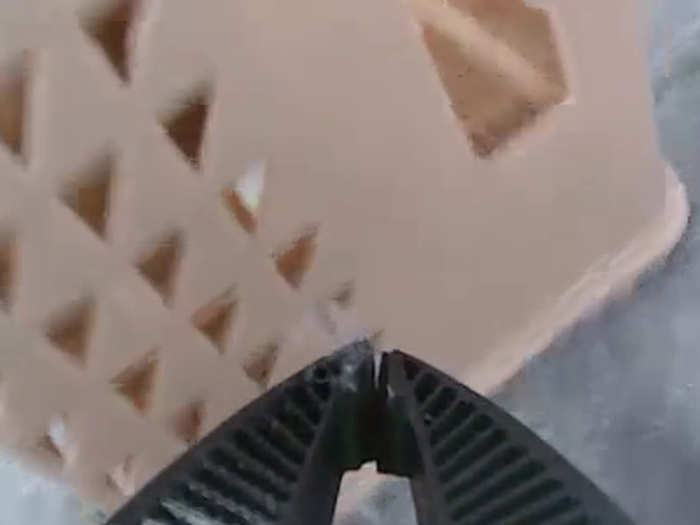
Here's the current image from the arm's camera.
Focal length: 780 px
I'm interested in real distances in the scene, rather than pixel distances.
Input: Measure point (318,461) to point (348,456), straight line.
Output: 0.015 metres
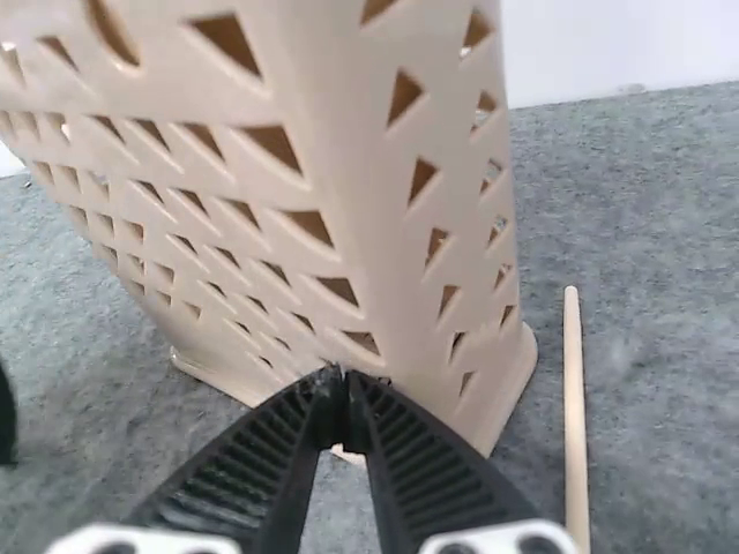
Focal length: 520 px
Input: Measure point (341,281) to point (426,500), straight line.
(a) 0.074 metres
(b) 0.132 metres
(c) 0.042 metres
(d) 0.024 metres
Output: (c) 0.042 metres
